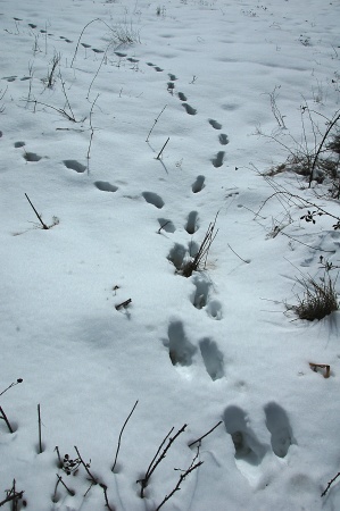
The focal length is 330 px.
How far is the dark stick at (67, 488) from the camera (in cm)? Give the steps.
Edge pixels: (56, 475), (74, 495)
Actual span ~ 9.4 cm
Span in the image = sqrt((74 - 56)**2 + (495 - 475)**2) = 27 px
Depth = focal length * actual span / span in the image = 330 * 9.4 / 27 = 114.9 cm
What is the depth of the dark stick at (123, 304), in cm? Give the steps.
Edge pixels: (114, 308), (131, 300)
Actual span ~ 9.6 cm
Span in the image = sqrt((131 - 114)**2 + (308 - 300)**2) = 19 px
Depth = focal length * actual span / span in the image = 330 * 9.6 / 19 = 166.7 cm
